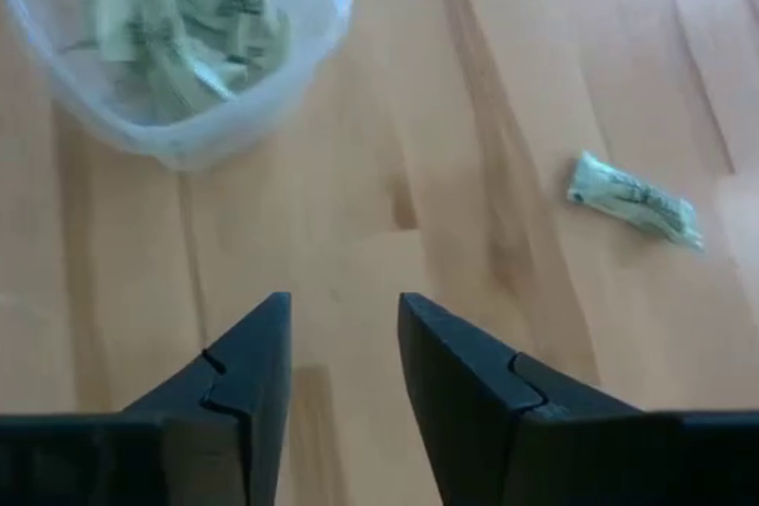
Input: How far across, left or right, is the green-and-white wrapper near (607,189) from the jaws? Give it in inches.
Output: 4.2 inches right
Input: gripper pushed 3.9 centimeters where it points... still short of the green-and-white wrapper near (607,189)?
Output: Yes
